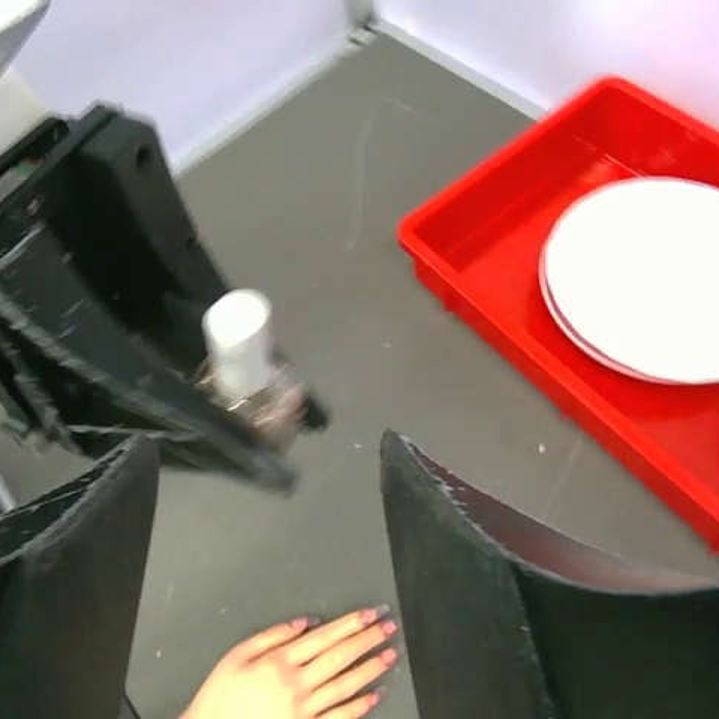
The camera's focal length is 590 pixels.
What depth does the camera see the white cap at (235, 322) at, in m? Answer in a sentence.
From the viewpoint of this photo, the white cap at (235, 322) is 0.162 m away.
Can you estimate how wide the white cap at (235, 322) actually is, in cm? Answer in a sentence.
The true width of the white cap at (235, 322) is 1.9 cm.
